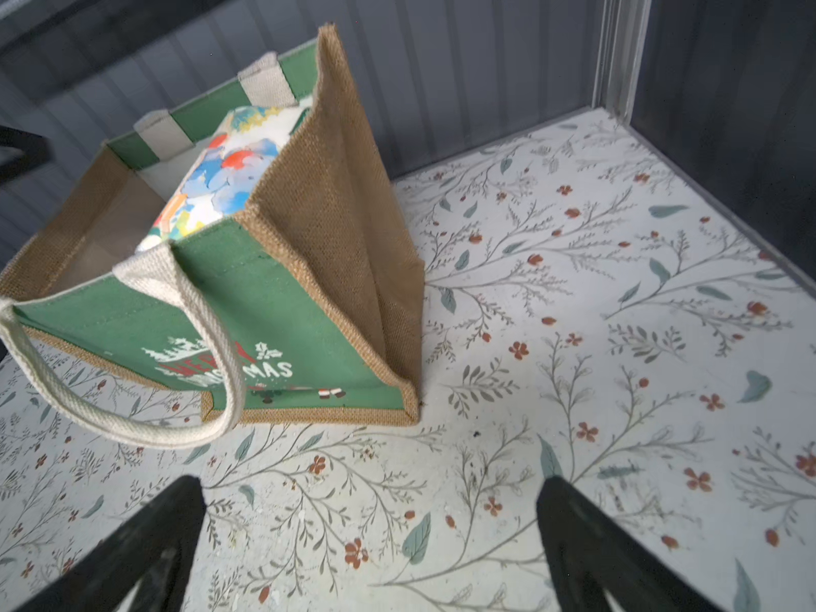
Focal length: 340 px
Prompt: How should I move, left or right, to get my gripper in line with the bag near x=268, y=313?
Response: Left.

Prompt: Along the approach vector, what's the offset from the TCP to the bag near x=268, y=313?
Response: 121 millimetres.

